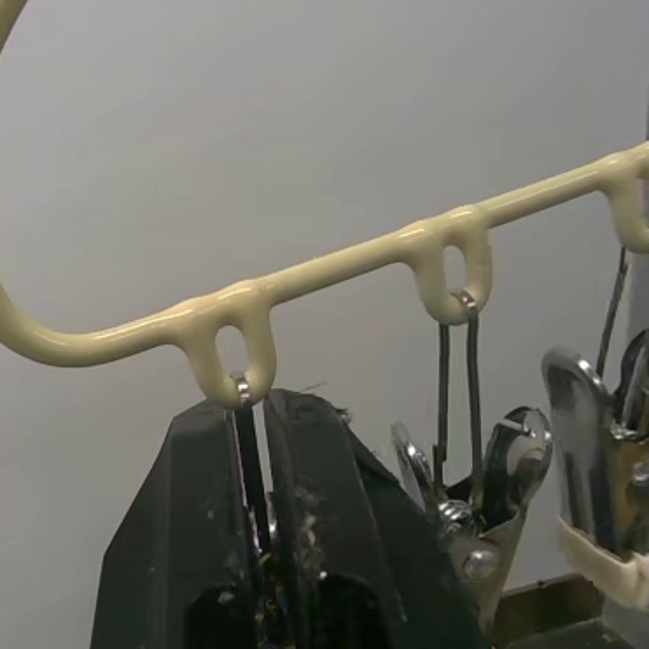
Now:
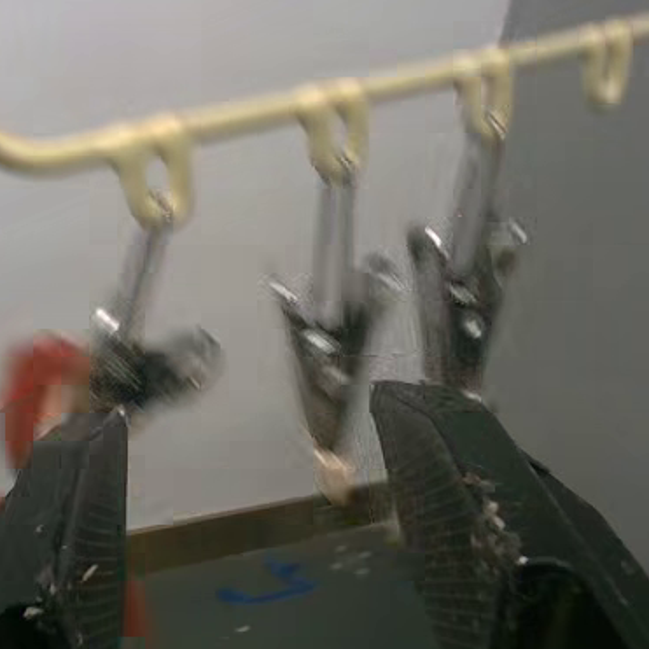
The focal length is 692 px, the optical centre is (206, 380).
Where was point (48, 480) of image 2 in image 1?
on the gripper
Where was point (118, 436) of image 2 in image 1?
on the gripper
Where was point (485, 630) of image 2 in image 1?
on the gripper
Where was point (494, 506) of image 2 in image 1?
on the gripper
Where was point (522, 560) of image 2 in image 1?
on the gripper
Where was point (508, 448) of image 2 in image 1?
on the gripper
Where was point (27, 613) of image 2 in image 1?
on the gripper
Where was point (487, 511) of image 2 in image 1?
on the gripper
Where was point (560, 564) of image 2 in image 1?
on the gripper
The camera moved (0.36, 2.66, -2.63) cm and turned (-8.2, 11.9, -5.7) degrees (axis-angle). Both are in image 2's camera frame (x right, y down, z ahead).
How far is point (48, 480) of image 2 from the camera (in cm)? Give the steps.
Same point in image 1: it moves with the camera, so can't triangulate
Depth ≈ 7.8 cm
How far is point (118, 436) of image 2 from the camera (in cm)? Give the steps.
Same point in image 1: it moves with the camera, so can't triangulate
Depth ≈ 9.6 cm
